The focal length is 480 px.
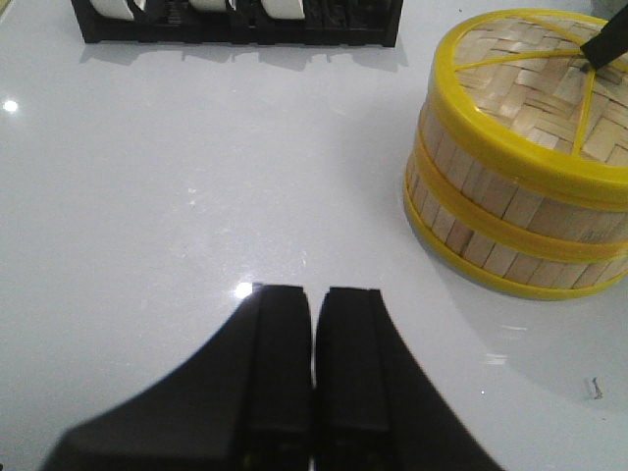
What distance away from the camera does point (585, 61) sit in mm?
353

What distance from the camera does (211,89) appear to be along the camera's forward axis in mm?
568

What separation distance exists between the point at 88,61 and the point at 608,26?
1.796ft

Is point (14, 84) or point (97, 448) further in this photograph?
point (14, 84)

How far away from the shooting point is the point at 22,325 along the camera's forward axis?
0.364 m

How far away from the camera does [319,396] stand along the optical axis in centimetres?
8.6

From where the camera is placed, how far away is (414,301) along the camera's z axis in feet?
1.293

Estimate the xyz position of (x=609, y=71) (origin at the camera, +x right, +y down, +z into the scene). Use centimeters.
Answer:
(21.2, -10.3, 34.9)

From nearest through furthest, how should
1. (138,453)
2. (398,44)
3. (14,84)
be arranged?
(138,453)
(14,84)
(398,44)

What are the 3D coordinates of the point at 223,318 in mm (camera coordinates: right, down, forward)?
(-71, 81, 374)

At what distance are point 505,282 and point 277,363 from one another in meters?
0.350

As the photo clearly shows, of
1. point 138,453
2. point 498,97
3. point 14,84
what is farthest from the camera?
point 14,84

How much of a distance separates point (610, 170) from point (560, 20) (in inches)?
6.93

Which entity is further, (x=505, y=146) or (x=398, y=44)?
(x=398, y=44)

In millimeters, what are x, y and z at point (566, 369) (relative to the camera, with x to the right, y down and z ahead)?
(188, 116, 362)

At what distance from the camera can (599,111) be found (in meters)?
0.328

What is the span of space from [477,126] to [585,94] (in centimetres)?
7.8

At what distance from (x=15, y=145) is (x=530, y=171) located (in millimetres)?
478

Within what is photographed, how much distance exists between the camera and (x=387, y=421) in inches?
2.91

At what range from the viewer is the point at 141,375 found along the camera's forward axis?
1.126 feet

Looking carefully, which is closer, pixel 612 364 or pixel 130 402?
pixel 130 402

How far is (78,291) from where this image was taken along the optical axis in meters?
0.385

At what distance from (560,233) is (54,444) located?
366 millimetres
